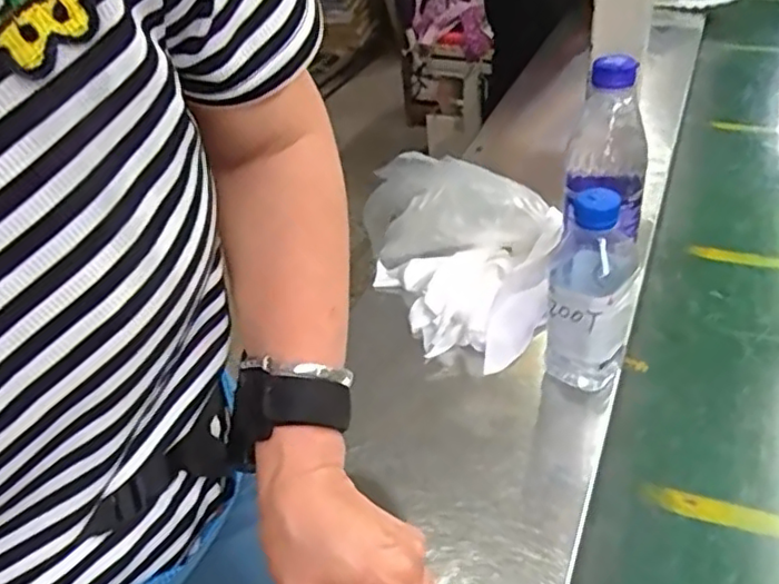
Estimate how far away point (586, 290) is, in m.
0.51
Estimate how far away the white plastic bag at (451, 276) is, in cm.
65.7
